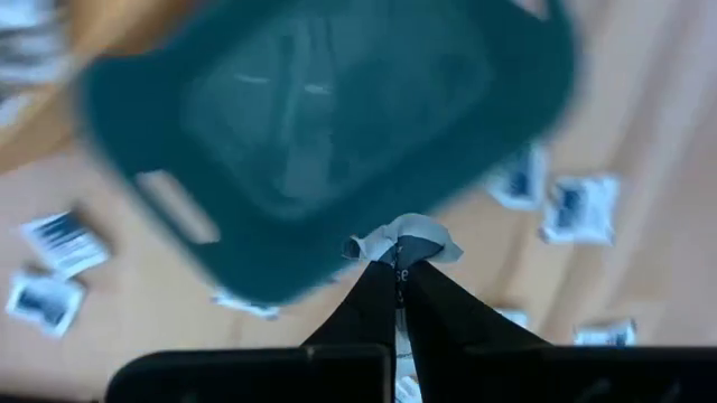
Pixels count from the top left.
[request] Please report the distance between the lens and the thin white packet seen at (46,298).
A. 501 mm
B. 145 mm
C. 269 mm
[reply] C. 269 mm
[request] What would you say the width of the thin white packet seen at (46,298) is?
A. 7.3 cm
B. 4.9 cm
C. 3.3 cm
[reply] B. 4.9 cm
